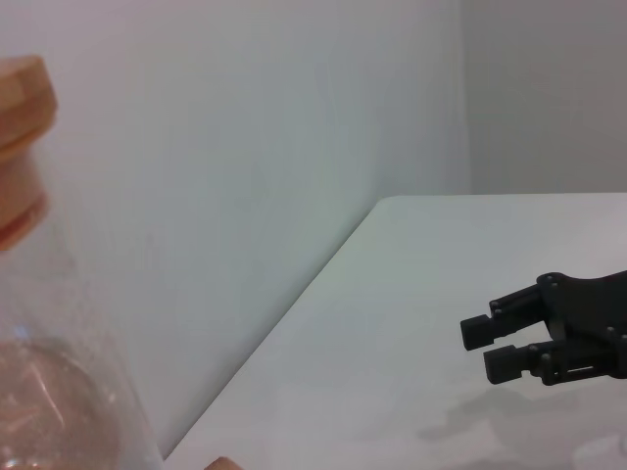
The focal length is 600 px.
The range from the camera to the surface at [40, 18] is 13.9 inches.
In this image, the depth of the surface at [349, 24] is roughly 27.5 inches.
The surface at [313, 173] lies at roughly 25.5 inches from the camera.
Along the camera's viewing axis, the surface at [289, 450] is 17.3 inches out.
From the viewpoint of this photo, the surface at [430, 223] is 29.3 inches away.
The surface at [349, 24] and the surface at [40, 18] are 16.5 inches apart.
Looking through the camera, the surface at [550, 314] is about 16.5 inches away.
